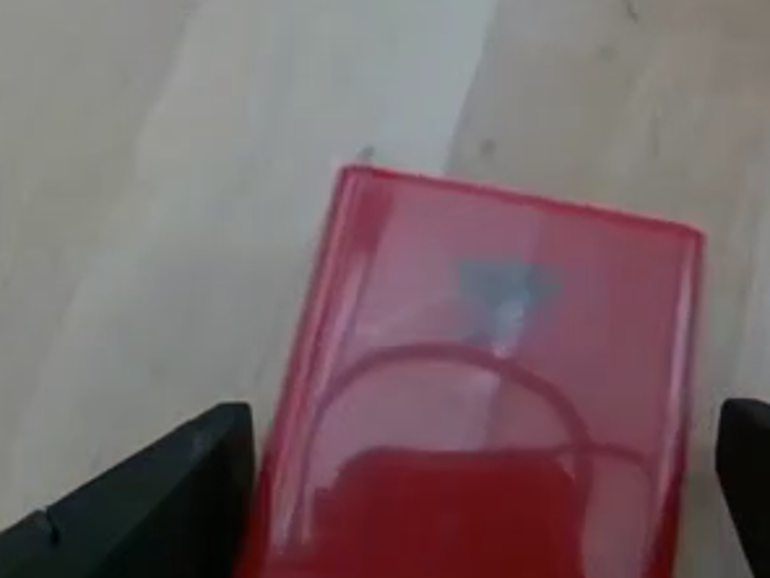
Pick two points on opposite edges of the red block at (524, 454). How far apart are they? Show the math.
Physical span ≈ 4.2 cm
Opposite edges: (279, 398), (677, 489)
Span in the image = √((677 - 279)² + (489 - 398)²) = 408 px
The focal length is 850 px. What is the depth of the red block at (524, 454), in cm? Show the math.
Depth = focal length × physical span / span in the image = 850 × 4.2 / 408 = 8.8 cm
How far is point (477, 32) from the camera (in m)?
0.13
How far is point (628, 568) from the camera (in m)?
0.08
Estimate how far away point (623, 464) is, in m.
0.09
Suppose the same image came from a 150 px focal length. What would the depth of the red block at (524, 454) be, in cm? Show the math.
Depth = focal length × physical span / span in the image = 150 × 4.2 / 408 = 1.5 cm
